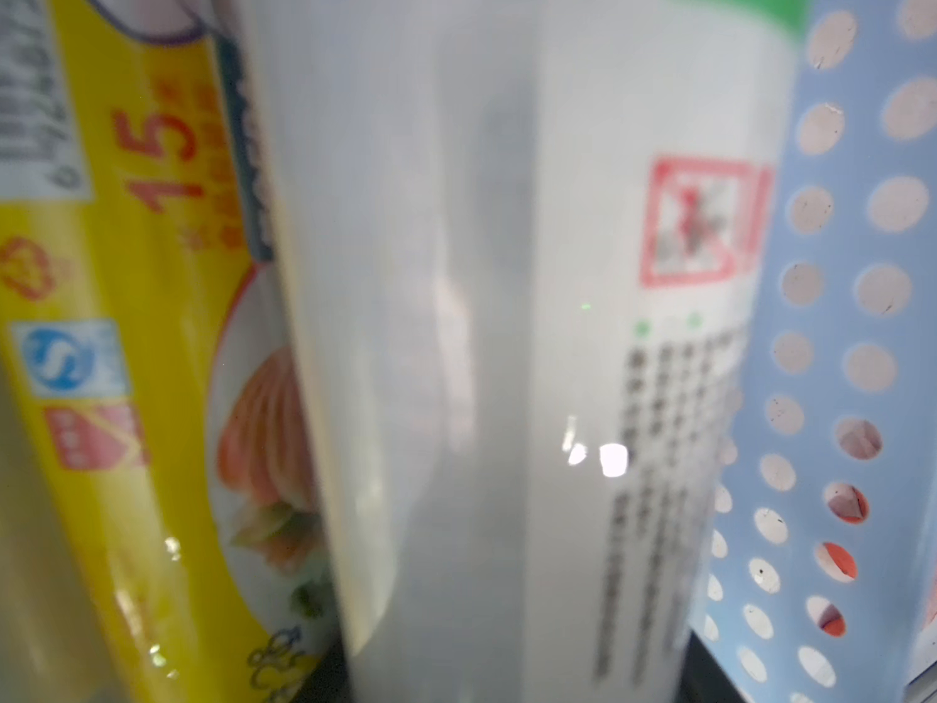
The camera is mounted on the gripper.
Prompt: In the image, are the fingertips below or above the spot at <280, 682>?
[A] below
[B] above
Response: B

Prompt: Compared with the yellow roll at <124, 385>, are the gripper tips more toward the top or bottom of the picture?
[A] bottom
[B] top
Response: A

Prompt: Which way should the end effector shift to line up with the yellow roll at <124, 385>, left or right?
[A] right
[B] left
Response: B

